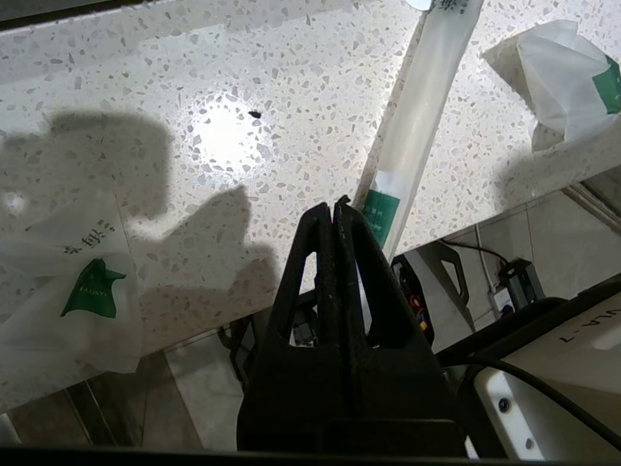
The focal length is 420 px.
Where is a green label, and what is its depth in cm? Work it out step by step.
Pixel: (90, 298)
Edges: (75, 285), (113, 302)
Apparent span = √((113 - 75)² + (302 - 285)²) = 42 px
True span ≈ 1.8 cm
Depth = focal length × true span / apparent span = 420 × 1.8 / 42 = 18.0 cm
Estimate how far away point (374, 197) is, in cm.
22.2
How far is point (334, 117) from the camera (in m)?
0.225
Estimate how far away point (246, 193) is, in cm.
21.8
